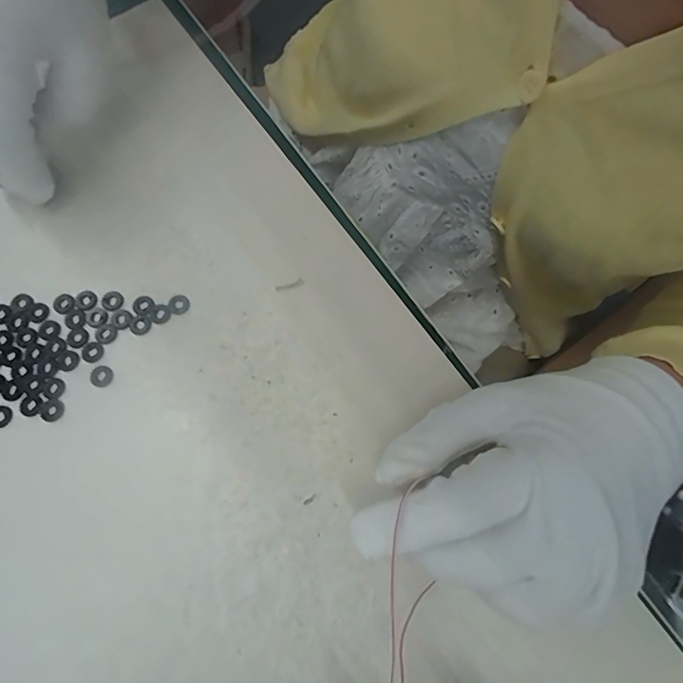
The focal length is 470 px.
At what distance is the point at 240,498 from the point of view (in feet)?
0.722

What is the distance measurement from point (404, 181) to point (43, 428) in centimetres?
24.9

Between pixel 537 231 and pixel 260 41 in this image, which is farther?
pixel 260 41

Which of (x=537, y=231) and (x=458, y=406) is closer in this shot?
(x=458, y=406)

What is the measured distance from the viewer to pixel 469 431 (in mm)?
200

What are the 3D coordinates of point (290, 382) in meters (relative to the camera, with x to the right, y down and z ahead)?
(-0.026, 0.021, 0.236)

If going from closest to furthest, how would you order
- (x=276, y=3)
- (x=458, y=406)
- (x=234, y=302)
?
(x=458, y=406)
(x=234, y=302)
(x=276, y=3)

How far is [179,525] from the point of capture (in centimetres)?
21.6

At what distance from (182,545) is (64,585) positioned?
0.178 feet

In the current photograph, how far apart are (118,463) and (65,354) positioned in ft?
0.208

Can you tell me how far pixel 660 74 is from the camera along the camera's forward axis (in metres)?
0.178

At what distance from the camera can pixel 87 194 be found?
0.868ft

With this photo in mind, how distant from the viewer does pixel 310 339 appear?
0.789 feet

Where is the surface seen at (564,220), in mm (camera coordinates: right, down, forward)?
(115, -63, 243)

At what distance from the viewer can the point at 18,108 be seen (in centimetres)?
21.0

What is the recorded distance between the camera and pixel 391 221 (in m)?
0.342

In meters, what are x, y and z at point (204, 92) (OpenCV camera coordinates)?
(-0.083, -0.152, 0.287)

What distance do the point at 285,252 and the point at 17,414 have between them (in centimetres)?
15.5

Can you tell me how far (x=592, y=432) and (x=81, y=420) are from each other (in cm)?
22.9

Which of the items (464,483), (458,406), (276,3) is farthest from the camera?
(276,3)

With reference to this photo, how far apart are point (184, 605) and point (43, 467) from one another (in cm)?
9.2

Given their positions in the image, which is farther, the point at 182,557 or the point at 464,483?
the point at 182,557

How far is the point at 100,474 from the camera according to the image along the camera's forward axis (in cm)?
22.1
